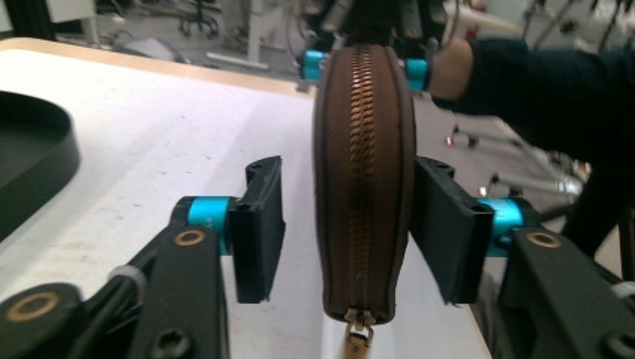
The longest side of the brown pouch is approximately 0.09m.
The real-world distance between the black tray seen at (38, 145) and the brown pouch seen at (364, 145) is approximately 0.29m.
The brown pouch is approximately 0.03m in width.
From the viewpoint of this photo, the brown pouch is 0.09m away.
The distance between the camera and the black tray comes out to 0.26m.
